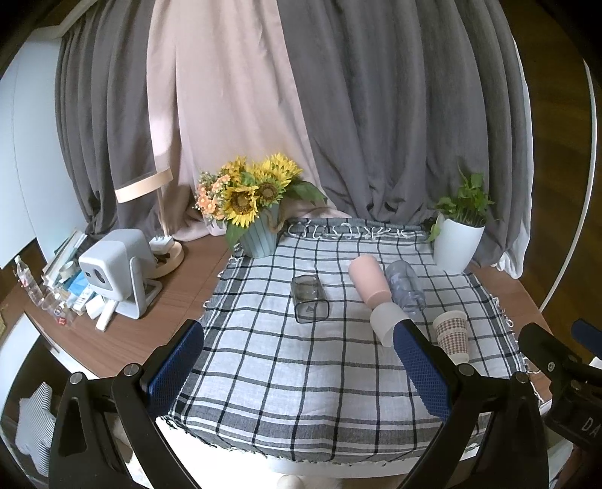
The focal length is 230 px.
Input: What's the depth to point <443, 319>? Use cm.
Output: 35.0 centimeters
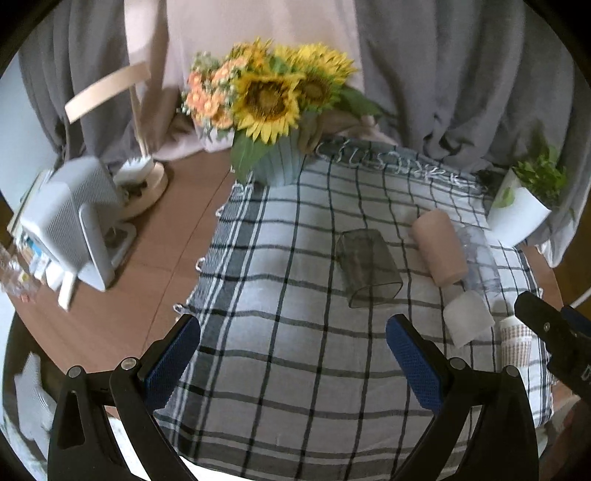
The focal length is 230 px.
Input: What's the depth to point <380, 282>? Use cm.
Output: 24.3 centimeters
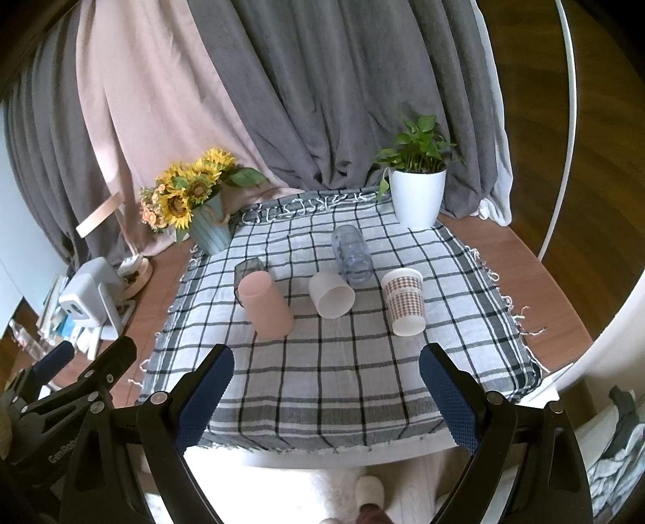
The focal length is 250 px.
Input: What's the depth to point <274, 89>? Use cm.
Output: 48.4 centimeters
